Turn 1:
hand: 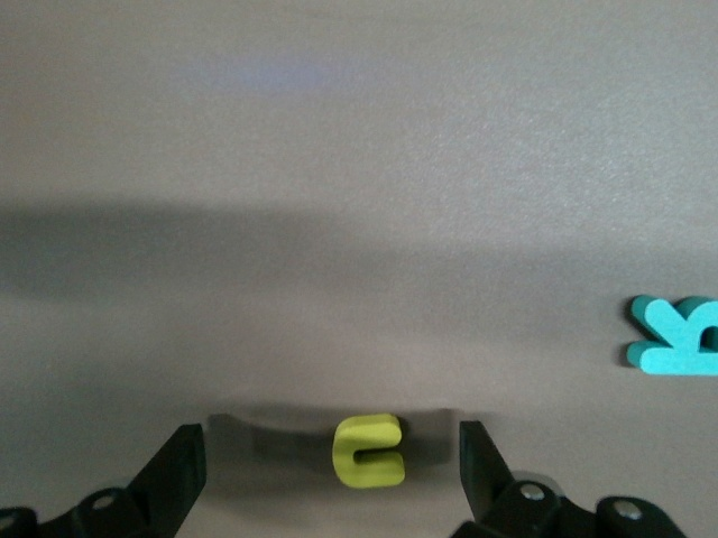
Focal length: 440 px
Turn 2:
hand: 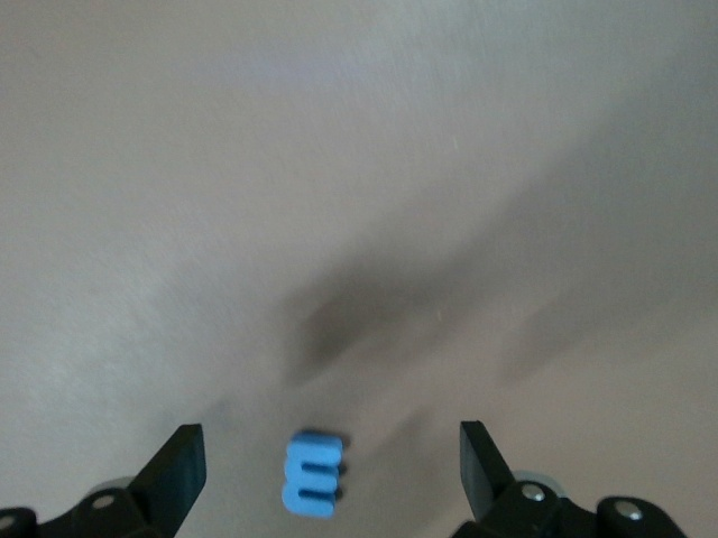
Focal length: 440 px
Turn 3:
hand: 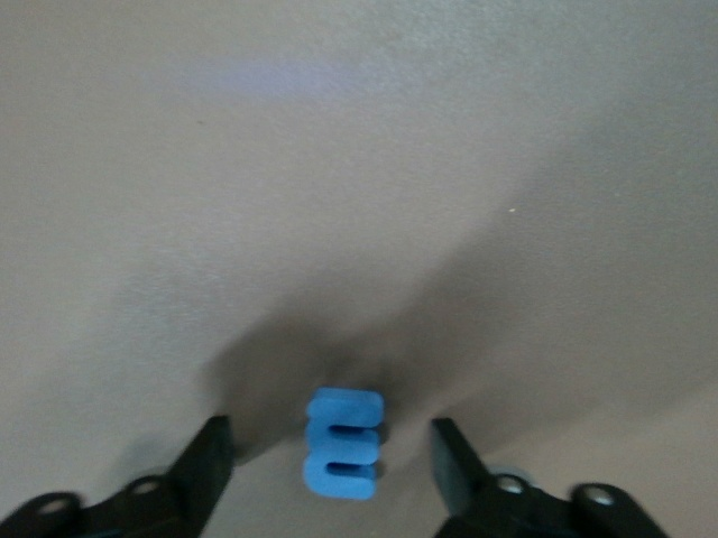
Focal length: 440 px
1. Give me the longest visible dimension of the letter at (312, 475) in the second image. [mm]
Probably 38 mm.
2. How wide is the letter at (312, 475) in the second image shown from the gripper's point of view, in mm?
About 24 mm across.
